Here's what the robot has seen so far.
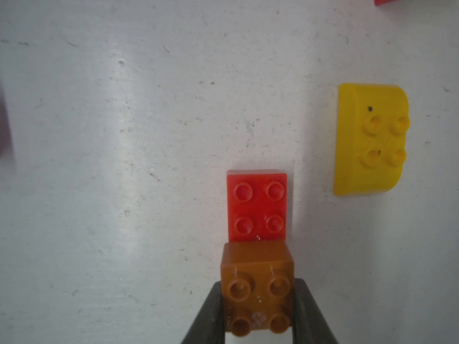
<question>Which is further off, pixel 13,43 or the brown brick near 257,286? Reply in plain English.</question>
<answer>Of pixel 13,43 and the brown brick near 257,286, the camera is farther from pixel 13,43.</answer>
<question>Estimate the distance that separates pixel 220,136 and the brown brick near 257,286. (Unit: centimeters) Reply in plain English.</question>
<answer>The brown brick near 257,286 lies at a distance from pixel 220,136 of about 7.4 centimeters.</answer>
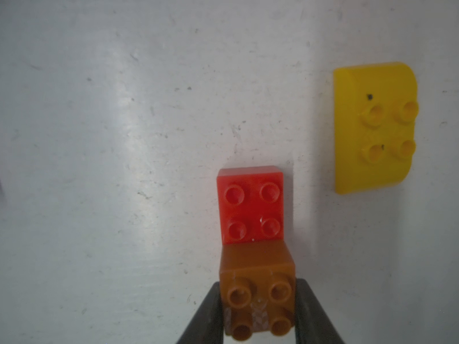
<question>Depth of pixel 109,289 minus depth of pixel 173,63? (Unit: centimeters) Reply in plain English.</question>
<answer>The front-to-back separation from pixel 173,63 back to pixel 109,289 is 2.2 centimeters.</answer>
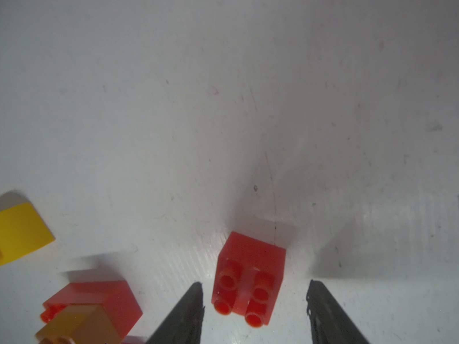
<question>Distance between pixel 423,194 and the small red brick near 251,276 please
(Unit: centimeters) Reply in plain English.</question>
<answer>Going straight from pixel 423,194 to the small red brick near 251,276 covers 7.8 centimeters.</answer>
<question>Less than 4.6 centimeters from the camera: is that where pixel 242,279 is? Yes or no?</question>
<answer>No.</answer>
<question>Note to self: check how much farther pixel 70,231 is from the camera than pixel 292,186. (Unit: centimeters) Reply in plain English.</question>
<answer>In this image, pixel 70,231 is behind pixel 292,186 by roughly 5.5 centimeters.</answer>
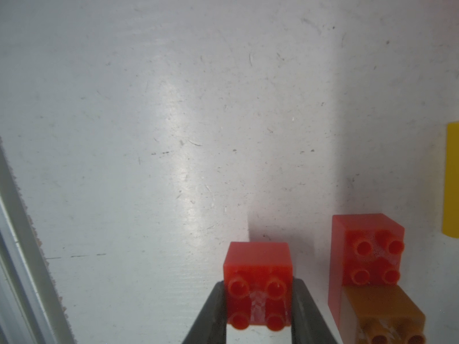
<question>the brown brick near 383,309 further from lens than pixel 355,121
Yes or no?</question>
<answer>No.</answer>
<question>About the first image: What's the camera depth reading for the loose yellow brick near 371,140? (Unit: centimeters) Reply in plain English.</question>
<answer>Looking through the camera, the loose yellow brick near 371,140 is about 10.1 centimeters away.</answer>
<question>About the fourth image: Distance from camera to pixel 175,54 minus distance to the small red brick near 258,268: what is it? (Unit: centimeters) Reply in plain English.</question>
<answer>The distance from the camera to pixel 175,54 exceeds that to the small red brick near 258,268 by 2.5 centimeters.</answer>
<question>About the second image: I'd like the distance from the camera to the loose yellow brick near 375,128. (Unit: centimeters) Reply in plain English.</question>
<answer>The range from the camera to the loose yellow brick near 375,128 is 8.7 centimeters.</answer>
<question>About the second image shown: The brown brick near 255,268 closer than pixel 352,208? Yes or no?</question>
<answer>Yes.</answer>
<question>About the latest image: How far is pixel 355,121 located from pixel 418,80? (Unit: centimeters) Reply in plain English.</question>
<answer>The Euclidean distance from pixel 355,121 to pixel 418,80 measures 3.6 centimeters.</answer>
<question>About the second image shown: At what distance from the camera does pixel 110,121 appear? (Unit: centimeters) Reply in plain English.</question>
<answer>As far as I can tell, pixel 110,121 is 10.1 centimeters from the camera.</answer>
